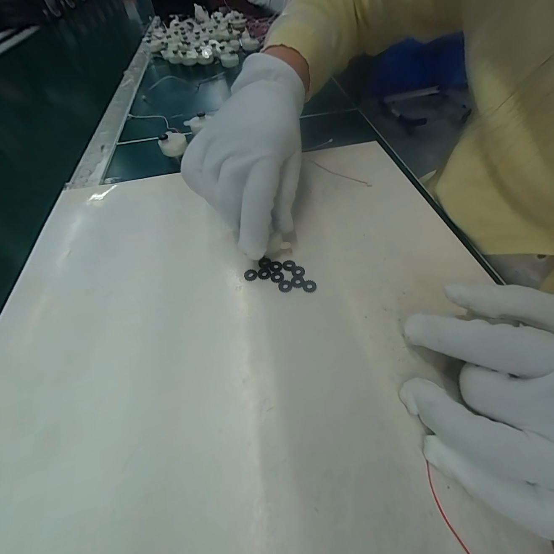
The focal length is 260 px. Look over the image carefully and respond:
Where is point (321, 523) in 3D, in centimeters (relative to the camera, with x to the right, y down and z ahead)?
(2.2, 12.0, 12.7)

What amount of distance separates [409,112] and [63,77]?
1973 millimetres

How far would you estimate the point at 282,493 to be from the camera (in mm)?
134

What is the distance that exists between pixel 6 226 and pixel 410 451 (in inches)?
38.43

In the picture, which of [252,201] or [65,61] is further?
[65,61]

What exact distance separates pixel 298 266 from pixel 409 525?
16.5cm

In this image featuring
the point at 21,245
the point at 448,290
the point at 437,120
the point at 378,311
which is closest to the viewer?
the point at 448,290

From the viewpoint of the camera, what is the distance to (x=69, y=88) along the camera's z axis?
1068 mm

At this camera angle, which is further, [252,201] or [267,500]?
[252,201]

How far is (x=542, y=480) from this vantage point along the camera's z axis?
11.1 centimetres

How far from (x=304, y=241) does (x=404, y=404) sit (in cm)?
14.6

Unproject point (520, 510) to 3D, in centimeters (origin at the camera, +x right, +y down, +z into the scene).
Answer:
(10.6, 10.2, 11.3)

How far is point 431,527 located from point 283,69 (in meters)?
0.313

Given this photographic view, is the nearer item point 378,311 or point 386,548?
point 386,548

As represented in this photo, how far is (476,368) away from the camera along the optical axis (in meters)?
0.138

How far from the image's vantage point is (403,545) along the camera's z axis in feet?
0.397

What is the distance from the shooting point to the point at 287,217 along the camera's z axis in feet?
0.697

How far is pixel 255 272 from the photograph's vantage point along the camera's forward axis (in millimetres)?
218

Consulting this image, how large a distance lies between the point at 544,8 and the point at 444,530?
10.61 inches

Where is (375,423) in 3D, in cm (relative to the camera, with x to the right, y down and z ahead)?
(5.6, 8.4, 15.0)

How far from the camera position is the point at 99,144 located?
36.0cm

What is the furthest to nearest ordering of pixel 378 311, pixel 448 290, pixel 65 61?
pixel 65 61, pixel 378 311, pixel 448 290

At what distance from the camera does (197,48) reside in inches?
20.03
